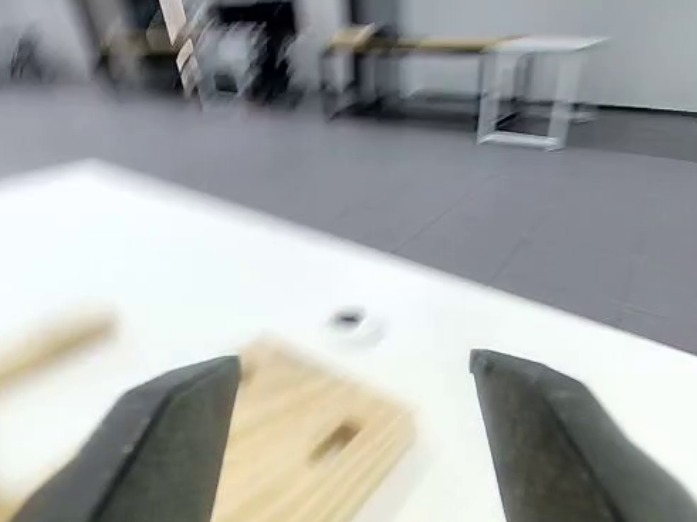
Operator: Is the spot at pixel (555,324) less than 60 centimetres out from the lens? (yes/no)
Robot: Yes
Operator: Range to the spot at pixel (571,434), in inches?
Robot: ~2.3 inches
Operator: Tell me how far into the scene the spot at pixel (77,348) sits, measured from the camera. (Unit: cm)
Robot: ~35.7 centimetres
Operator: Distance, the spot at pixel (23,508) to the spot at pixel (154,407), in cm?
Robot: ~2.0 centimetres
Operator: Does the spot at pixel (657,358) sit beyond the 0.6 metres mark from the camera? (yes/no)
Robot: No
